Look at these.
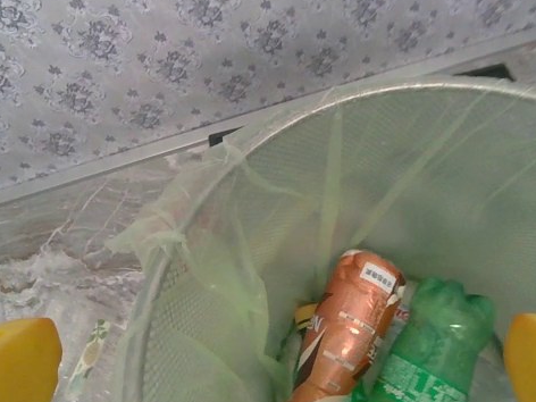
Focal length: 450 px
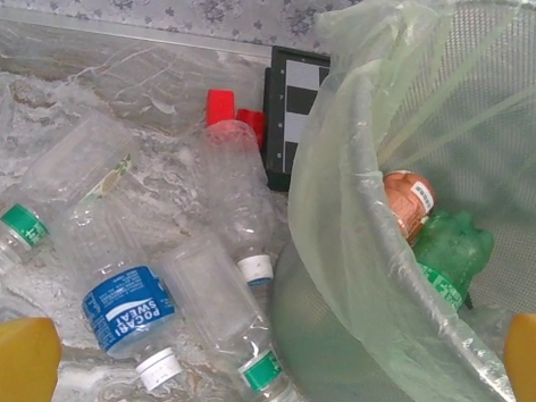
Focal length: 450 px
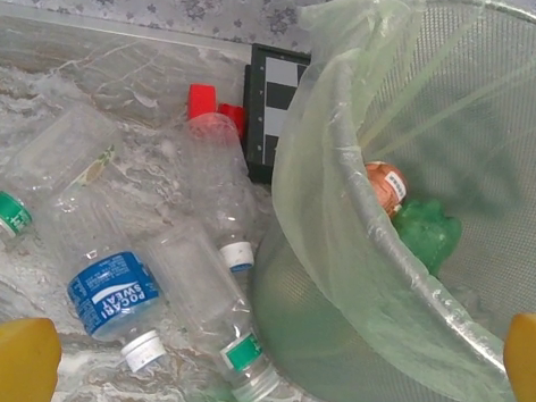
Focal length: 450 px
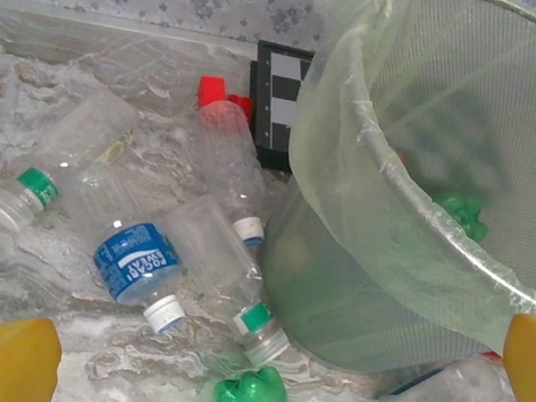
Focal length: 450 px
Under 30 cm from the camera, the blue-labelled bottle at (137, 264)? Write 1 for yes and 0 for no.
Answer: 0
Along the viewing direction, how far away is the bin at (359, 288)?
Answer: About 30.3 cm.
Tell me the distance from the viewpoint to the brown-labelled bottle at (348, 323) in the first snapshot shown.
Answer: It's 34.1 cm away.
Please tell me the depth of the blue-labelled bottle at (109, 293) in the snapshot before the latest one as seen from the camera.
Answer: Depth: 35.6 cm.
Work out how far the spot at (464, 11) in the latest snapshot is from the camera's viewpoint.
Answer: The camera is 34.2 cm from the spot at (464, 11) in the latest snapshot.
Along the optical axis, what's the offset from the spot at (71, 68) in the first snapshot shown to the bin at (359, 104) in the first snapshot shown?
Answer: Around -24.2 cm, I think.
